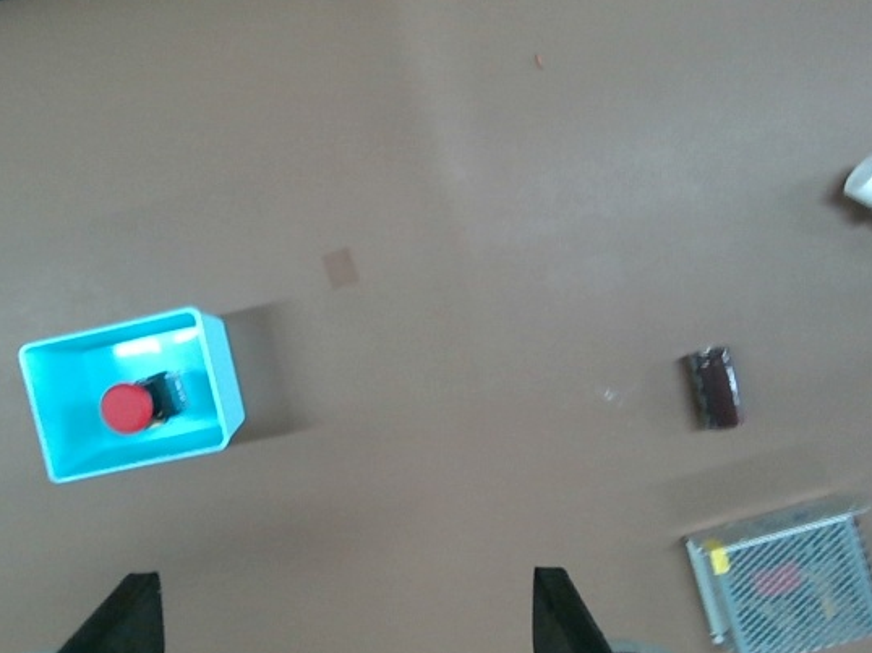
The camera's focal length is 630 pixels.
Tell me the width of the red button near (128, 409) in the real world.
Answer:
0.038m
